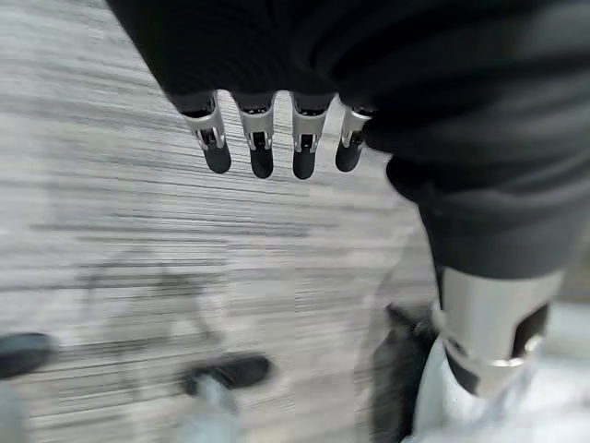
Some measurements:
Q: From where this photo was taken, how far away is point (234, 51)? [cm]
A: 6.8 centimeters
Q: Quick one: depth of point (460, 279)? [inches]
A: 3.1 inches
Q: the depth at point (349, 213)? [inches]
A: 32.5 inches
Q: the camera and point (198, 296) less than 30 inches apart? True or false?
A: true
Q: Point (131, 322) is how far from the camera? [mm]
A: 584 millimeters
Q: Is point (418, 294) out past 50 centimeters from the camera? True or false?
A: true
